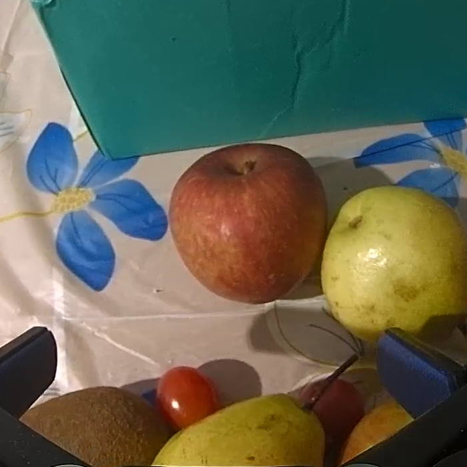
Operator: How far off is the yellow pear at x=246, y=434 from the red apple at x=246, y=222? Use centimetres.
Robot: 7.3 centimetres
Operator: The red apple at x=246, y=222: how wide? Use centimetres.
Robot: 6.1 centimetres
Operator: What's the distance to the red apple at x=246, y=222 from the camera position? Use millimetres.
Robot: 176 millimetres
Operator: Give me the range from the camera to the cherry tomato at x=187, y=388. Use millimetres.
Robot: 184 millimetres
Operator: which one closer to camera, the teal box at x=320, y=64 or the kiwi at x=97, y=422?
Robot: the kiwi
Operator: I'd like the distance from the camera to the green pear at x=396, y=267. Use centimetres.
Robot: 16.5 centimetres
